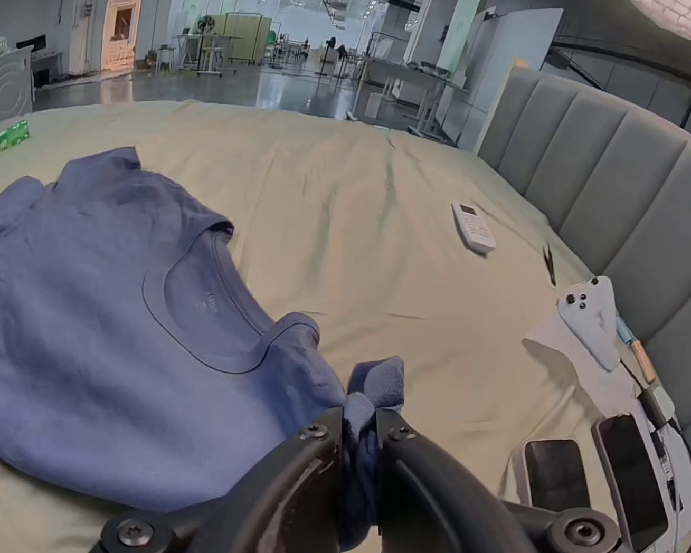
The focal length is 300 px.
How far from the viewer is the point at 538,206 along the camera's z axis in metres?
0.61

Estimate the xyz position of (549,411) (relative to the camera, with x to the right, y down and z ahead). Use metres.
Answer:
(0.194, 0.129, 0.223)

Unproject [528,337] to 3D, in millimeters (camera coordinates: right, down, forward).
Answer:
(204, 68, 289)

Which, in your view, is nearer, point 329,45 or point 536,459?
point 536,459

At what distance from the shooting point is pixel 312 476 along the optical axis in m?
0.07

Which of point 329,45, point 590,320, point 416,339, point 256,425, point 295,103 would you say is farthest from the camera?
point 329,45

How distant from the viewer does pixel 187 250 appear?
0.26 meters

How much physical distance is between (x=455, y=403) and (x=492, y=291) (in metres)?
0.18

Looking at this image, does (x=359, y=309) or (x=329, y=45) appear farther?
(x=329, y=45)

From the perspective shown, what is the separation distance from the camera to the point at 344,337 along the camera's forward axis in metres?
0.24

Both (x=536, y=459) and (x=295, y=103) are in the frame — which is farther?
(x=295, y=103)

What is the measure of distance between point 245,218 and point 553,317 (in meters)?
0.41

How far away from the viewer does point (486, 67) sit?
2536 millimetres

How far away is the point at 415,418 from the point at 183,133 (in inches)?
24.84

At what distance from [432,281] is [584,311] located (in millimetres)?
231

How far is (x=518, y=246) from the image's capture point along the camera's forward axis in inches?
17.78

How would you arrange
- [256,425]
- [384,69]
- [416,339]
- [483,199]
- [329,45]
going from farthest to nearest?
[329,45]
[384,69]
[483,199]
[416,339]
[256,425]

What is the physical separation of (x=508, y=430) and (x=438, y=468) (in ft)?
0.65

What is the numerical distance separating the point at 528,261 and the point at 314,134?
0.53m

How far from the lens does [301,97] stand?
3544 mm

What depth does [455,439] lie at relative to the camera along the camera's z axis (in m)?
0.19

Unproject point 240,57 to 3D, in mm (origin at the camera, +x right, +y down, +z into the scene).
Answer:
(-2233, -4541, 4920)

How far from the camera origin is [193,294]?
22.6 cm
